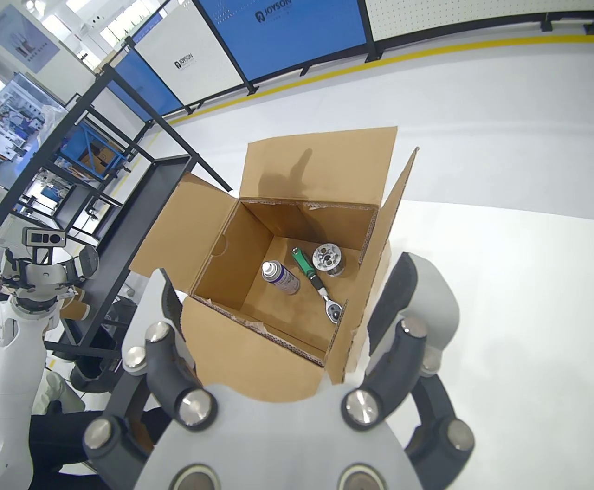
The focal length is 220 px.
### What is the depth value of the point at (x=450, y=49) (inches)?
59.2 in.

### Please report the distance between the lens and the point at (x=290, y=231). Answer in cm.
52.7 cm.

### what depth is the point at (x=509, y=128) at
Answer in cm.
106.7 cm.

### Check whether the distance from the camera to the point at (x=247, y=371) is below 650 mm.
Yes.

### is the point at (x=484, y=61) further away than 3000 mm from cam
No.

